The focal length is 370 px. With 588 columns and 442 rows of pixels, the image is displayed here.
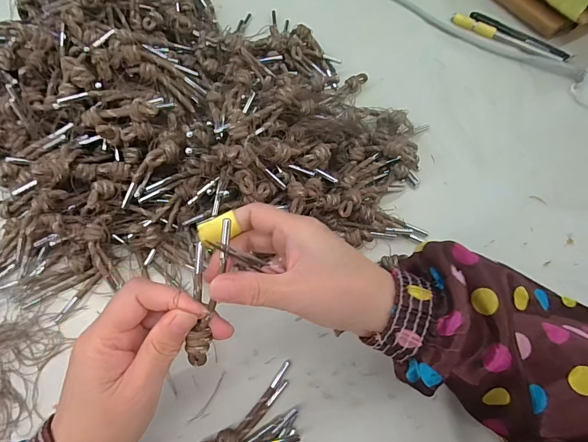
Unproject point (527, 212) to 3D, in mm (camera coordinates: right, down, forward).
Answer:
(239, -8, 374)

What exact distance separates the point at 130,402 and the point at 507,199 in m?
0.380

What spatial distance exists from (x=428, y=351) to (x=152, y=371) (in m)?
0.160

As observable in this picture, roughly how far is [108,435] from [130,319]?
0.201 ft

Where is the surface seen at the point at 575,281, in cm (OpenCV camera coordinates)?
(26.2, 5.6, 33.6)

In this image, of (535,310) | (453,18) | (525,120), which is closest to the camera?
(535,310)

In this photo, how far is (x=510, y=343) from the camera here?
0.215 meters

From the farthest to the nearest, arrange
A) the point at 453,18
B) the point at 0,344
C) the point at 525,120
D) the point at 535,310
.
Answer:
1. the point at 453,18
2. the point at 525,120
3. the point at 0,344
4. the point at 535,310

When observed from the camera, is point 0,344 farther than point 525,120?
No

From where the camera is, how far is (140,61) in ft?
1.145

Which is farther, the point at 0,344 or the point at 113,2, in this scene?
the point at 113,2

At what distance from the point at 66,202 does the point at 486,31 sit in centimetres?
53.6

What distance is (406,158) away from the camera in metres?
0.366

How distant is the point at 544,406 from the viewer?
0.221 meters

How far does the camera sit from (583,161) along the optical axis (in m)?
0.403

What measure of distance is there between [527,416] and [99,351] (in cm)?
25.4

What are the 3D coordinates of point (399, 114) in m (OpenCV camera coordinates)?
(0.112, -0.111, 0.394)

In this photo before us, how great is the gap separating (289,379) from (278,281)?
0.402ft

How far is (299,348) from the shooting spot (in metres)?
0.308

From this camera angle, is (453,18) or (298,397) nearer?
(298,397)

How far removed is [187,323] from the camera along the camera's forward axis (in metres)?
0.210

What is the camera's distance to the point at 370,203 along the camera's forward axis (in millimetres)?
353

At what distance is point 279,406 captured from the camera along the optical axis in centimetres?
28.6
